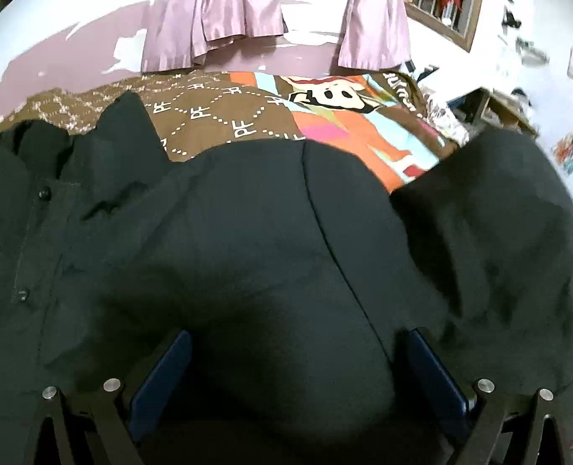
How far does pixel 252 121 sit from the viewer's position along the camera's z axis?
25.8cm

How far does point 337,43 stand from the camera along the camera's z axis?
84.3 centimetres

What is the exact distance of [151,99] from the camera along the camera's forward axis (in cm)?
27.9

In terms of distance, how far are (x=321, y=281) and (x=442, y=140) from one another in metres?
0.62

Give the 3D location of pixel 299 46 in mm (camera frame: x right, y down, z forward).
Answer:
(40, -737, 818)

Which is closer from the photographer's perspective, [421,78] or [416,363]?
[416,363]

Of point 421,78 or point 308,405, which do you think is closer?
point 308,405

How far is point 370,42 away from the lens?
2.607 ft

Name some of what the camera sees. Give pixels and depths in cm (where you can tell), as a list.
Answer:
- black jacket [278,234]: 13.6 cm
- brown blanket [220,113]: 26.2 cm
- pink curtains [220,12]

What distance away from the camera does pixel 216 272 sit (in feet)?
0.41

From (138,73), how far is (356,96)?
2.478 ft

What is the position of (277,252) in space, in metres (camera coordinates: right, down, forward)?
(-0.005, 0.010, 0.131)

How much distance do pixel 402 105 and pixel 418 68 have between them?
58.2cm

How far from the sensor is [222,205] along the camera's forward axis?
5.66 inches

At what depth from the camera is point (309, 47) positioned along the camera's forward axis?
83.0cm

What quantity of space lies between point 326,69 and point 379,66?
0.742 feet

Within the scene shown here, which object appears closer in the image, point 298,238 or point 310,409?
point 310,409

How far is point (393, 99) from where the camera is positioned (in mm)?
742
